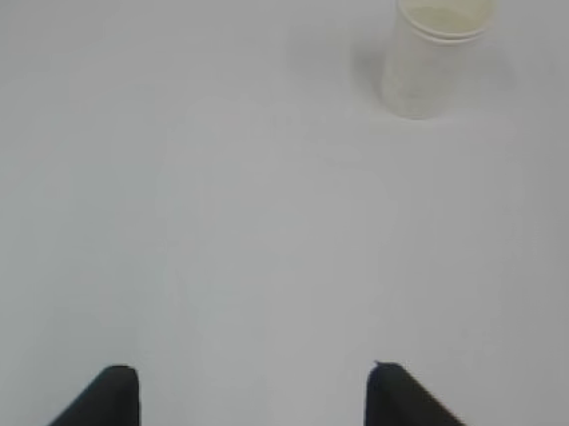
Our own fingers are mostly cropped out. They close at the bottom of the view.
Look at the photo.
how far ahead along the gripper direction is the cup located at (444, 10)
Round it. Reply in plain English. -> Depth-wise, along the approach, the cup located at (444, 10) lies in front of the fingers by 14in.
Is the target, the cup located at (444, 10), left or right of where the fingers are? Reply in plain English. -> From the hand's current position, the cup located at (444, 10) is to the right.
